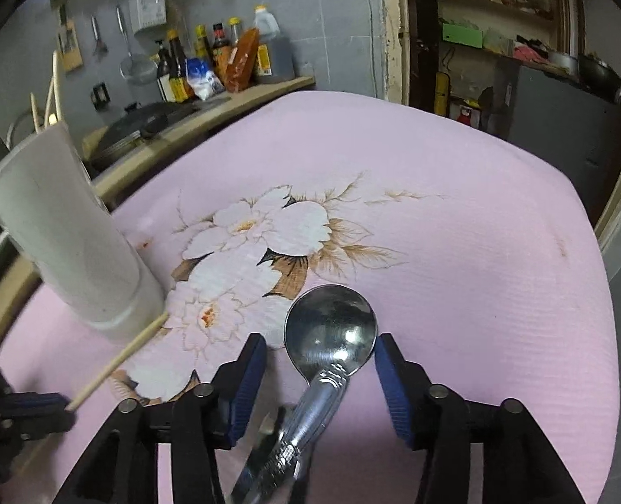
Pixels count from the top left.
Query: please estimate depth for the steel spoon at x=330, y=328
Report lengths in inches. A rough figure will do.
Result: roughly 5 in
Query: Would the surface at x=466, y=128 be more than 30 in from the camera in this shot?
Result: no
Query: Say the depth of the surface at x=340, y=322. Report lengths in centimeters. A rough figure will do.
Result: roughly 12 cm
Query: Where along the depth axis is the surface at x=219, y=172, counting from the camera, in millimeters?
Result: roughly 254 mm
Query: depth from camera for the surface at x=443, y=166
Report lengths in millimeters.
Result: roughly 212 mm
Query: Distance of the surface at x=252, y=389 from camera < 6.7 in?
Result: yes
